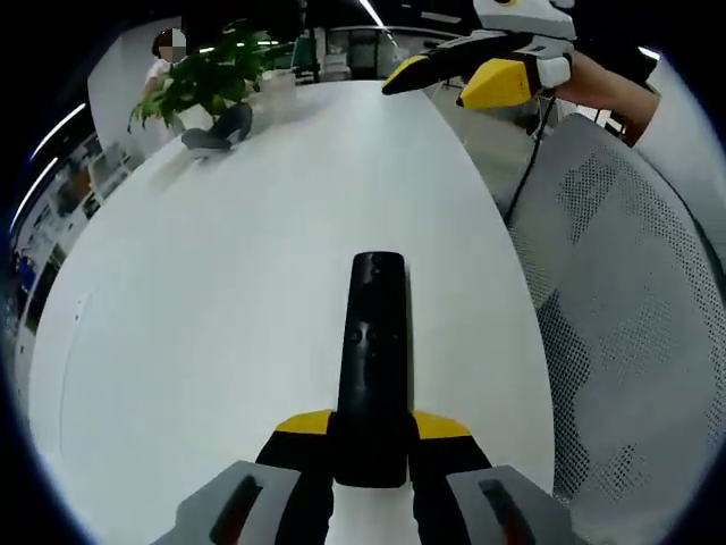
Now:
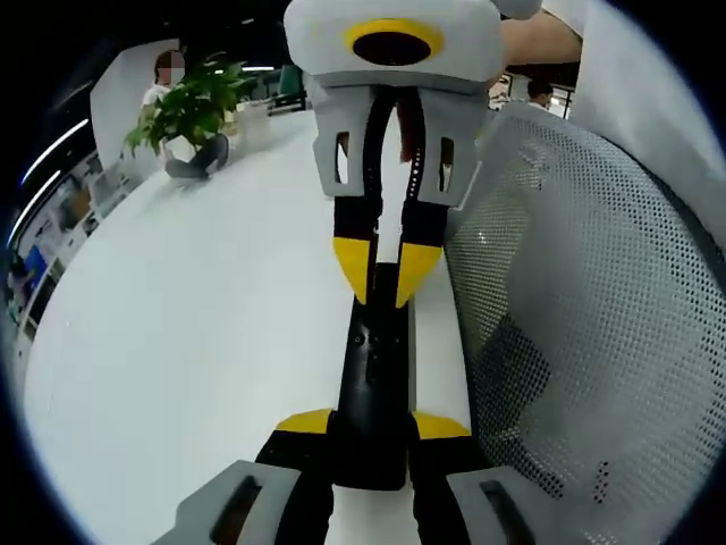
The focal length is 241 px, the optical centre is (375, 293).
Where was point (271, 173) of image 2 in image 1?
[308, 145]
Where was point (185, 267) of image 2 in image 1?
[224, 249]
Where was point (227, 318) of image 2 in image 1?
[299, 312]
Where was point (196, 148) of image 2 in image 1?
[215, 118]
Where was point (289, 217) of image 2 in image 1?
[347, 195]
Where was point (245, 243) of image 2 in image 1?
[300, 222]
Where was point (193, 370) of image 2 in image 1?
[263, 378]
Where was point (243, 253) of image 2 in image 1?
[301, 234]
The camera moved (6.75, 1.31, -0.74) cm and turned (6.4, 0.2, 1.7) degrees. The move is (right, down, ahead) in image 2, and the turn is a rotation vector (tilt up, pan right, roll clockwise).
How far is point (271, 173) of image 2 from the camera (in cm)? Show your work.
Same point in image 1: (308, 145)
Lens distortion: too large to triangulate
Depth ≈ 36.6 cm
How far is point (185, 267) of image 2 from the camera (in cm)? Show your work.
Same point in image 1: (224, 249)
Lens distortion: too large to triangulate
Depth ≈ 21.0 cm
